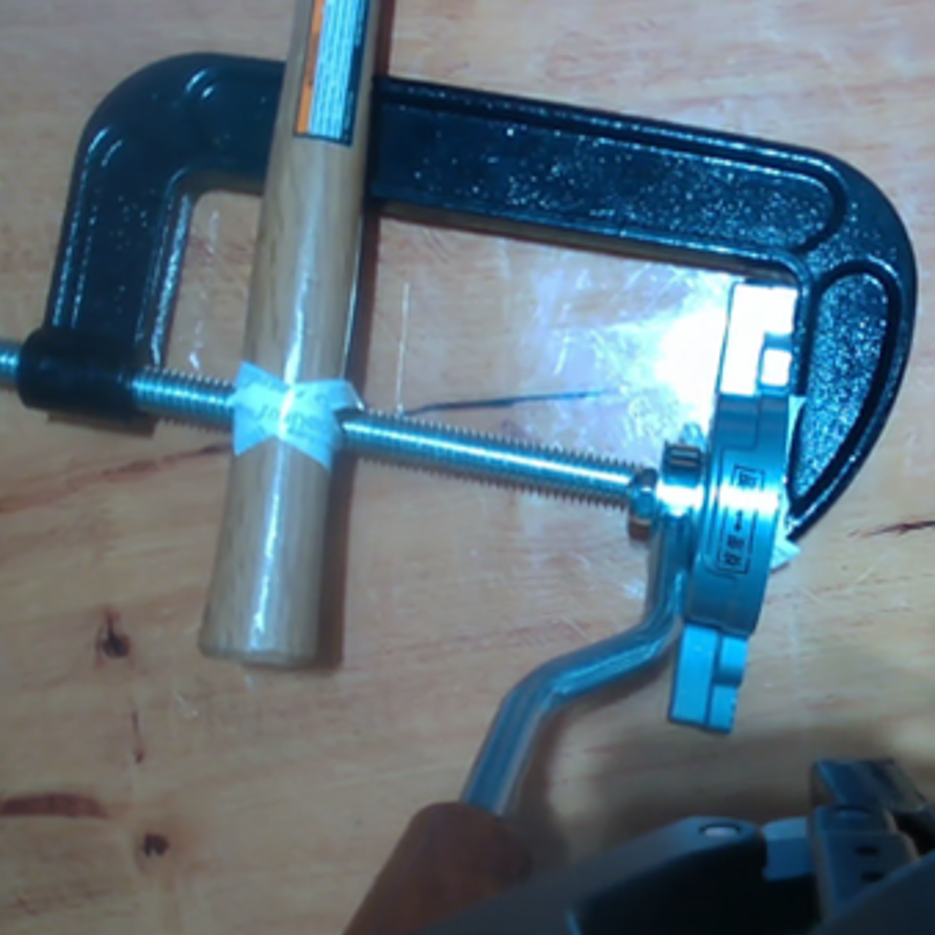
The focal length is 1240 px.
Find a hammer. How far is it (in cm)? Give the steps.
Pixel: (263, 602)
Edges: (247, 322), (348, 337)
Span in pixels = sqrt((348 - 247)^2 + (337 - 322)^2) = 102 px
Physical span: about 3.2 cm
Distance = focal length * physical span / span in pixels = 1240 * 3.2 / 102 = 38.9 cm
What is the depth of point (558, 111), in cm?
43.6
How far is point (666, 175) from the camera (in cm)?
43.4
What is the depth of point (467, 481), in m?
0.45
